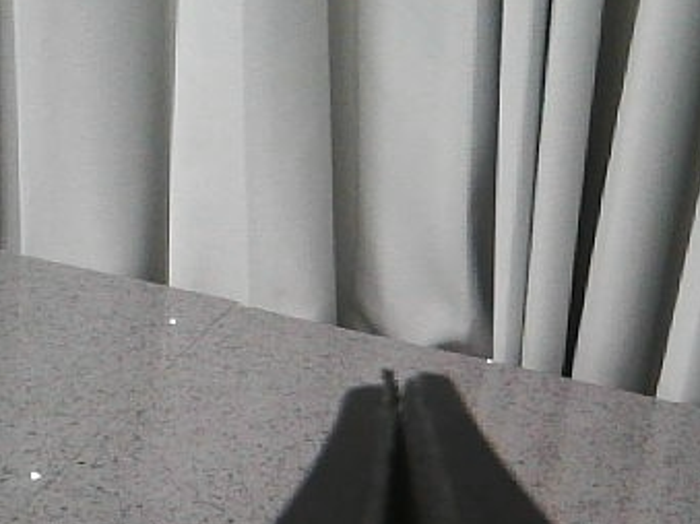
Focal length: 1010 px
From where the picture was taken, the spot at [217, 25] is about 68.7 cm away.
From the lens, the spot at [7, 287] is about 73.7 cm away.
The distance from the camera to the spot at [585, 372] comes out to 71.8 cm.
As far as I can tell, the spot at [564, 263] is 68.6 cm from the camera.
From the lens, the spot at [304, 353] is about 69.6 cm away.
